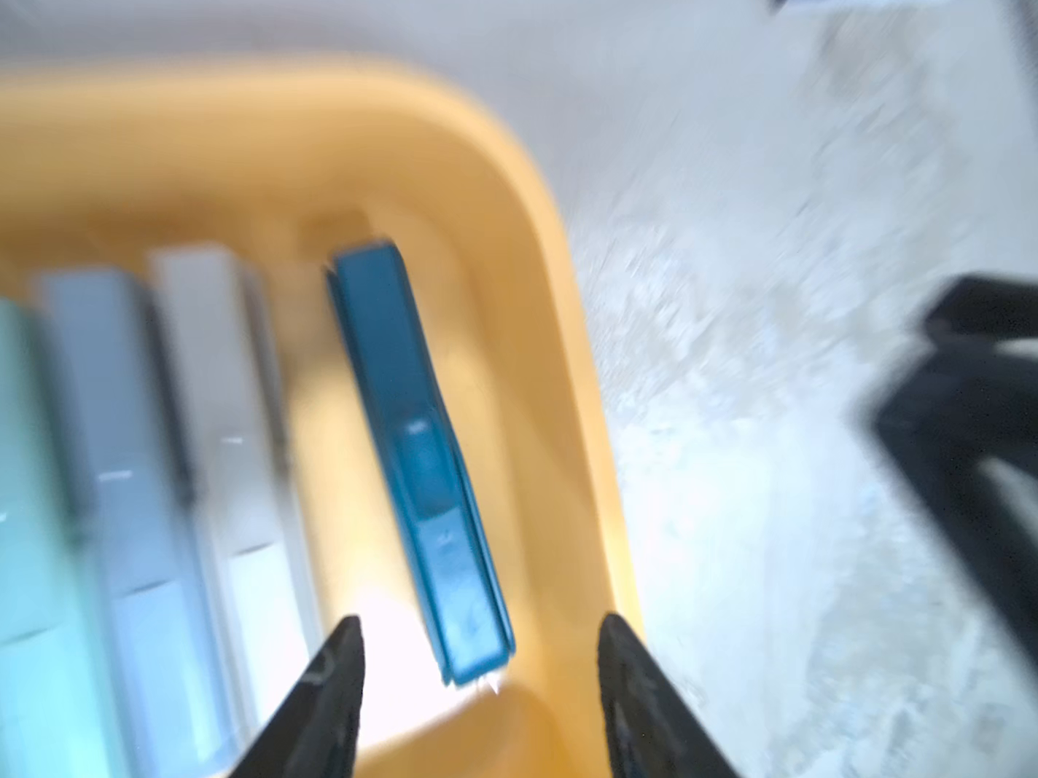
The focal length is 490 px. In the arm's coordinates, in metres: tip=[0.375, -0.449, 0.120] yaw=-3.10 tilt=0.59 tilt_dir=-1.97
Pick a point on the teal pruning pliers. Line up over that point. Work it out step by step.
Teal pruning pliers: at (414, 456)
Going straight down, the gripper lands at: (435, 537)
Error right in the image ≈ -0.007 m
Error up in the image ≈ 0.025 m
Image right, in the arm's axes = (cos(yaw), sin(yaw)) = (cos(-3.10), sin(-3.10)) = (-0.999, -0.042)
Image up, in the arm's axes = (-sin(yaw), cos(yaw)) = (0.042, -0.999)
Move = error right * image right + error up * image up = -0.007 * (-0.999, -0.042) + 0.025 * (0.042, -0.999) = (0.008, -0.025) m
Goal = tip + move = (0.375, -0.449) + (0.008, -0.025) = (0.383, -0.474) m
Length of the move = sqrt(0.008^2 + (-0.025)^2) = 0.026 m
Lined up to begin with (within 0.02 m)? 0.026 >= 0.02, so no
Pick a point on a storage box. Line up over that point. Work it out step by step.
Storage box: at (527, 237)
Going straight down, the gripper lands at: (435, 537)
Error right in the image ≈ 0.021 m
Error up in the image ≈ 0.085 m
Image right, in the arm's axes = (cos(yaw), sin(yaw)) = (cos(-3.10), sin(-3.10)) = (-0.999, -0.042)
Image up, in the arm's axes = (-sin(yaw), cos(yaw)) = (0.042, -0.999)
Move = error right * image right + error up * image up = 0.021 * (-0.999, -0.042) + 0.085 * (0.042, -0.999) = (-0.017, -0.086) m
Goal = tip + move = (0.375, -0.449) + (-0.017, -0.086) = (0.358, -0.535) m
Length of the move = sqrt((-0.017)^2 + (-0.086)^2) = 0.088 m
Lined up to begin with (within 0.02 m)? 0.088 >= 0.02, so no
